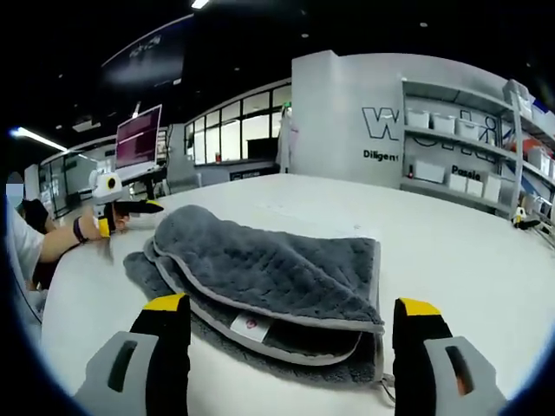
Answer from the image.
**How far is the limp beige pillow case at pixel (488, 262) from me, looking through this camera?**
No limp beige pillow case visible.

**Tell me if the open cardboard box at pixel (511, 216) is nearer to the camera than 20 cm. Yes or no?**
Not found.

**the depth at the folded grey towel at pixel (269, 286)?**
Approximately 16 cm.

